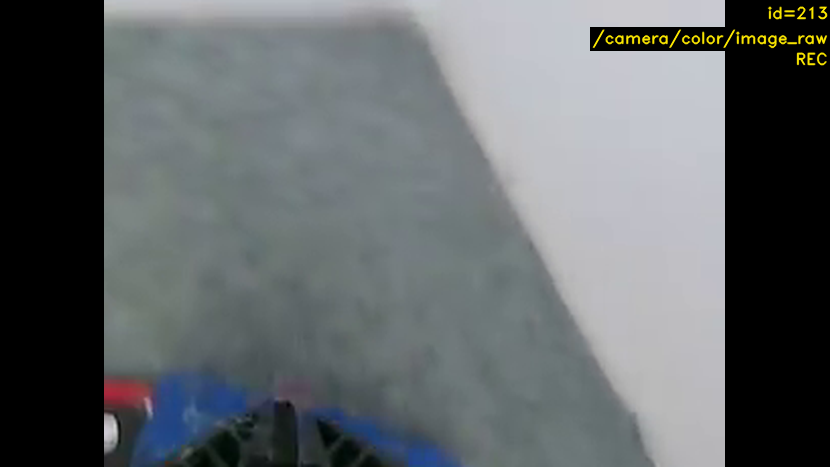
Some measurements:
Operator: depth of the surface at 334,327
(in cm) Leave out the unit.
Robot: 45.7
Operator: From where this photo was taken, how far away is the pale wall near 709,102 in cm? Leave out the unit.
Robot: 43.9
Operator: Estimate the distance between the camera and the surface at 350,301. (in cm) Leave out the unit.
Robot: 47.0
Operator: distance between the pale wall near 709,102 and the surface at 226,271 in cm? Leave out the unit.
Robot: 24.3
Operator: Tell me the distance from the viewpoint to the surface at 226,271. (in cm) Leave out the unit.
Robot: 44.8
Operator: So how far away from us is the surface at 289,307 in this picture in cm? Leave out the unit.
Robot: 45.2
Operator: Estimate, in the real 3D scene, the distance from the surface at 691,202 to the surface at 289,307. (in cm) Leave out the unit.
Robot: 20.4
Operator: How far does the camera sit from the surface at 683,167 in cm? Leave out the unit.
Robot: 45.7
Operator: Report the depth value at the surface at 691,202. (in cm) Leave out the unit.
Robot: 45.7
